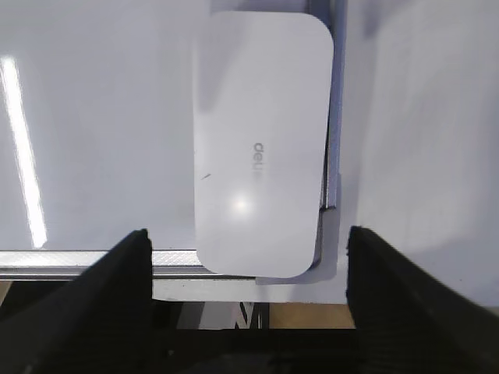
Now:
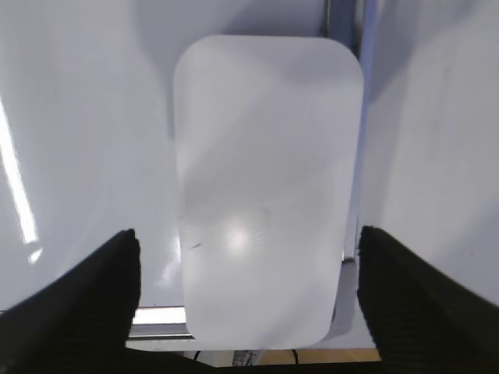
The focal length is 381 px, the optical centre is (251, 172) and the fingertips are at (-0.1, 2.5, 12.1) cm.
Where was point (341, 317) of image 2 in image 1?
[326, 263]
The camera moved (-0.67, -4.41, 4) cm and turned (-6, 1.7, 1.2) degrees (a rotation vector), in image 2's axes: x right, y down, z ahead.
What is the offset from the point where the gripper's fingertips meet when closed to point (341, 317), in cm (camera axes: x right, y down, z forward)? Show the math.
Match in image 1: (326, 263)
Lens distortion: small
Corrected for the turn = (326, 263) rotated by (6, -1.7, -1.2) degrees = (314, 220)
Parallax in y = 220 - 317 = -97 px
Pixels from centre = 220 - 172 = 48 px
Depth = (focal length * move down - pixels from centre * move ahead) / parallax = (381 * (-4.41) - 48 * 4) / (-97) = (-1680.21 - 192) / (-97) = -1872.21 / (-97) = 19.3 cm
Right of the camera = (x - centre x) * depth / focal length = (341 - 251) * 19.3 / 381 = 4.6 cm
Down from the camera = (y - centre y) * depth / focal length = (317 - 172) * 19.3 / 381 = 7.3 cm
Offset = (right, down, depth) - fingertips = (4.6, 7.3, 19.3) - (-0.1, 2.5, 12.1) = (4.7, 4.8, 7.2) cm
Between the fingers? no
